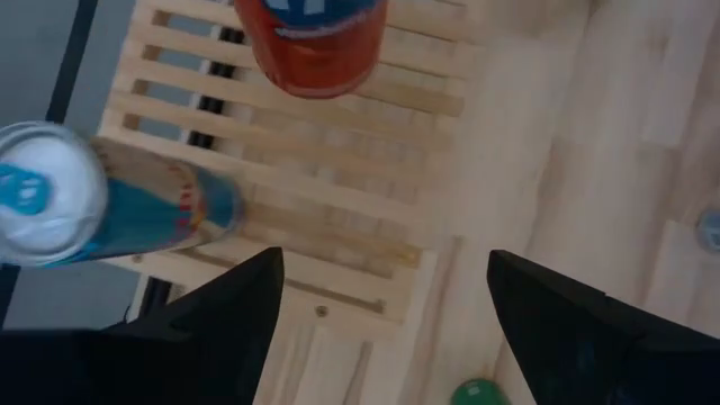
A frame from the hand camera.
Aim at the blue Red Bull can at [104, 200] image vertical direction - up
the blue Red Bull can at [104, 200] lateral position vs fingertips - 10.0cm to the left
the blue Red Bull can at [104, 200] depth along approach from the fingertips - 2.2cm
